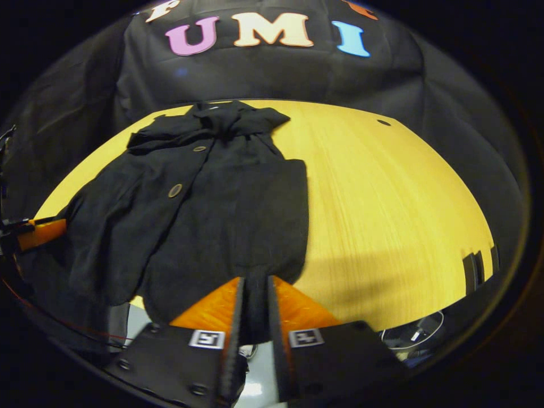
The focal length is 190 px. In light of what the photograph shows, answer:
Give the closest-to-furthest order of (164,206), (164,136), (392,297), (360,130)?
1. (392,297)
2. (164,206)
3. (164,136)
4. (360,130)

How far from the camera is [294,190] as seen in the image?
21.5 centimetres

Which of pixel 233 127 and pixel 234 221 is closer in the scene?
pixel 234 221

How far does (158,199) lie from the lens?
8.02 inches

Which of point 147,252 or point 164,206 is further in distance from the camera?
point 164,206

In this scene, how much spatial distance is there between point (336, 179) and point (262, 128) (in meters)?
0.188

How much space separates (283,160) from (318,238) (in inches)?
5.49

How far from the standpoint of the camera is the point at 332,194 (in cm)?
23.2

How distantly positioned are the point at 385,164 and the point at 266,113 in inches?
11.41

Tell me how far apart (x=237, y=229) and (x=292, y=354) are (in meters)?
0.140

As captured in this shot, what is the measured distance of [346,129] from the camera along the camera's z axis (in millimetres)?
424

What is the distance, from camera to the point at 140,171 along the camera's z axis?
0.240m

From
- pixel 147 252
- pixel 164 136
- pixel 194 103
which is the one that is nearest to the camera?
pixel 147 252

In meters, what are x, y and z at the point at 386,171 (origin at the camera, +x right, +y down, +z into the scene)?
(0.206, -0.070, 0.285)

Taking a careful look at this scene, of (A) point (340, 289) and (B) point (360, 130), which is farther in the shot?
(B) point (360, 130)

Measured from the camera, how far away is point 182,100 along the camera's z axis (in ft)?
2.616

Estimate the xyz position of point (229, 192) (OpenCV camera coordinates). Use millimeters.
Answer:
(-49, -16, 216)

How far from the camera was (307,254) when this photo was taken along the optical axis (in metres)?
0.167

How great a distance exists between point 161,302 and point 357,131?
21.53 inches

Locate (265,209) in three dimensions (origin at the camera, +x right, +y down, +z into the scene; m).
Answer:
(-0.006, 0.007, 0.196)

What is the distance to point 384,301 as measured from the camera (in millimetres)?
128

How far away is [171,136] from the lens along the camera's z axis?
1.029 feet

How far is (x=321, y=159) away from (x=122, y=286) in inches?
13.25
